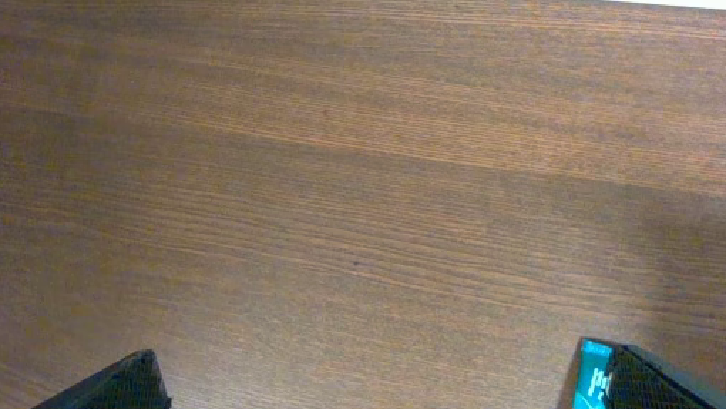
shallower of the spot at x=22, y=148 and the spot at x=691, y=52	the spot at x=691, y=52
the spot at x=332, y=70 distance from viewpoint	0.398m
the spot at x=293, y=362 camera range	0.370m
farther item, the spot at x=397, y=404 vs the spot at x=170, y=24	the spot at x=170, y=24
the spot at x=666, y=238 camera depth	0.331m
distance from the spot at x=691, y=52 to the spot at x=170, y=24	0.443m
